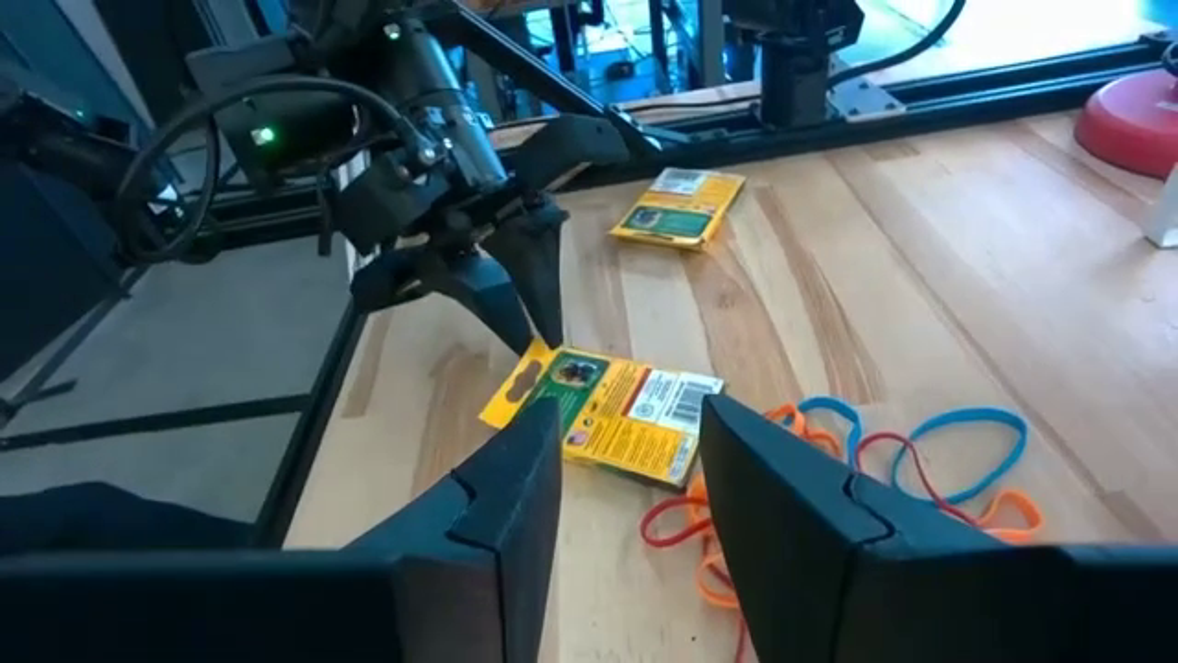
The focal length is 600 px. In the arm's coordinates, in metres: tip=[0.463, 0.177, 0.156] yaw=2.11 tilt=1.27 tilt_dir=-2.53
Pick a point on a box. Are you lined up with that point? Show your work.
Box: pixel (617, 398)
Spot straight below the gripper: below the image
Gap right in the image ≈ -0.026 m
Gap up in the image ≈ 0.154 m
Image right, in the arm's axes = (cos(yaw), sin(yaw)) = (cos(2.11), sin(2.11)) = (-0.513, 0.858)
Image up, in the arm's axes = (-sin(yaw), cos(yaw)) = (-0.858, -0.513)
Move = gap right * image right + gap up * image up = -0.026 * (-0.513, 0.858) + 0.154 * (-0.858, -0.513) = (-0.119, -0.101) m
Goal = tip + move = (0.463, 0.177) + (-0.119, -0.101) = (0.344, 0.076) m
Length of the move = sqrt((-0.119)^2 + (-0.101)^2) = 0.156 m
Lined up (within 0.02 m)? 0.156 >= 0.02, so no
